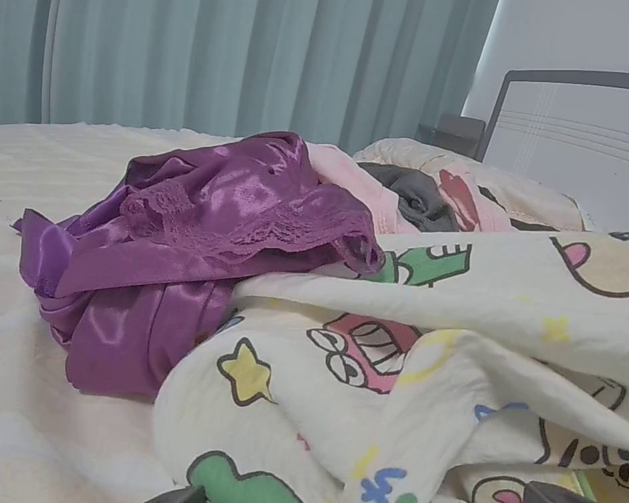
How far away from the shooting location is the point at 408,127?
1.533 meters

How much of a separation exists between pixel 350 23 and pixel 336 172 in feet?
4.273

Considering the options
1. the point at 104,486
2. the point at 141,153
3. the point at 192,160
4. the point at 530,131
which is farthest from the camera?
the point at 530,131

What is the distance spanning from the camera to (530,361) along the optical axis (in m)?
0.074

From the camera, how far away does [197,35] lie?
121.3cm

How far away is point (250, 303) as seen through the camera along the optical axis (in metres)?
0.138

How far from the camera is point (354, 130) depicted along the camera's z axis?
147.1cm

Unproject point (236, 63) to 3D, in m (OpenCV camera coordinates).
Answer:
(-0.301, -0.714, 1.270)

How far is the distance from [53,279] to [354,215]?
15.3cm

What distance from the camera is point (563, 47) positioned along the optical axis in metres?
0.856

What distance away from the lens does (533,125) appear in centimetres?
93.2

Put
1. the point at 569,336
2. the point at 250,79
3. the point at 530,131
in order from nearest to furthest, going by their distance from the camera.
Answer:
the point at 569,336 < the point at 530,131 < the point at 250,79

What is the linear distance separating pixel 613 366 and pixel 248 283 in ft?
0.416

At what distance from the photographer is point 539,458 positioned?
0.075 m

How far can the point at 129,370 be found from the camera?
131mm

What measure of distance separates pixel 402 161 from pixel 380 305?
2.776ft

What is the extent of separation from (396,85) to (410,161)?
78.6 centimetres

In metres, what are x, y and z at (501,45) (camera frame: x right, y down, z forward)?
(0.706, -0.858, 1.196)

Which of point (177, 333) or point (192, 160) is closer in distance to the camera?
point (177, 333)

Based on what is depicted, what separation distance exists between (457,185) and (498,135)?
3.433ft

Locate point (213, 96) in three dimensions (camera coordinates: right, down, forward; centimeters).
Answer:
(-39.1, -60.1, 130.7)

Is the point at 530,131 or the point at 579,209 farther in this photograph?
the point at 530,131

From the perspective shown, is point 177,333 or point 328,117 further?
point 328,117
